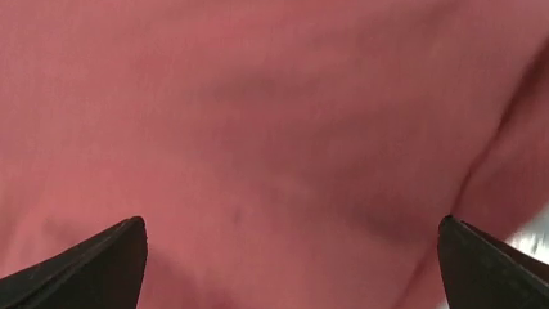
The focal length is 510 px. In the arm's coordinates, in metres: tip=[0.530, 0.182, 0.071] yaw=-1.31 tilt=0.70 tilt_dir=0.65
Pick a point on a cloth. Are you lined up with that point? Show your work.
Cloth: pixel (292, 108)
Where the gripper would land if lowered vertically: (331, 186)
Error right in the image ≈ -0.016 m
Error up in the image ≈ 0.029 m
Image right, in the arm's axes = (cos(yaw), sin(yaw)) = (cos(-1.31), sin(-1.31)) = (0.258, -0.966)
Image up, in the arm's axes = (-sin(yaw), cos(yaw)) = (0.966, 0.258)
Move = error right × image right + error up × image up = -0.016 × (0.258, -0.966) + 0.029 × (0.966, 0.258) = (0.024, 0.023) m
Target = tip + move = (0.530, 0.182) + (0.024, 0.023) = (0.554, 0.205) m
Length of the move = √(0.024² + 0.023²) = 0.033 m
Lined up (within 0.02 m)? 0.033 ≥ 0.02, so no
